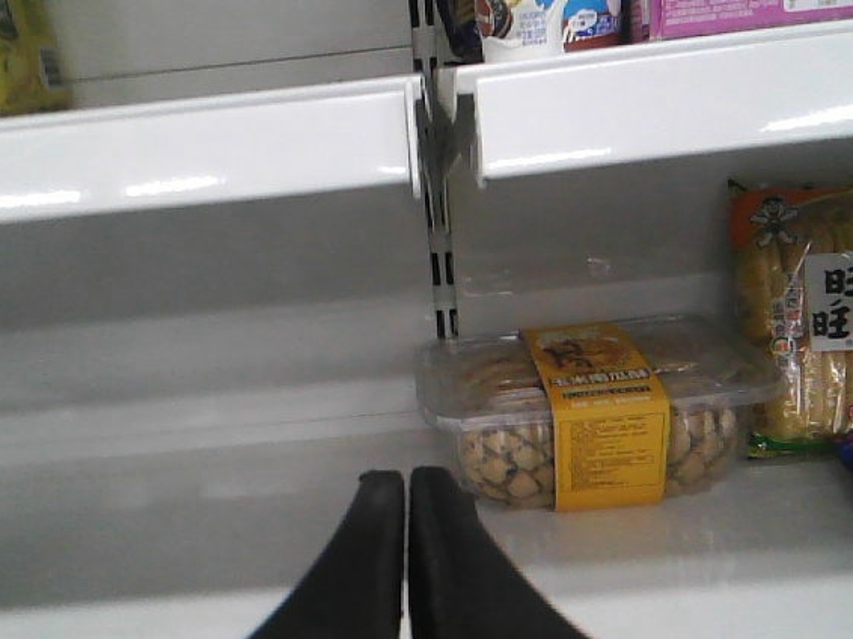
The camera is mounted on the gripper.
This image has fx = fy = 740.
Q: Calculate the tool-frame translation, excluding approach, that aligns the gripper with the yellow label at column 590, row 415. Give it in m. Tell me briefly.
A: Go 0.122 metres to the right and 0.145 metres down.
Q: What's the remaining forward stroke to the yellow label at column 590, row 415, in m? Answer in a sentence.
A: Ignoring sideways offset, the yellow label at column 590, row 415 is ahead of the fingertips along the gripper's axis by 0.319 metres.
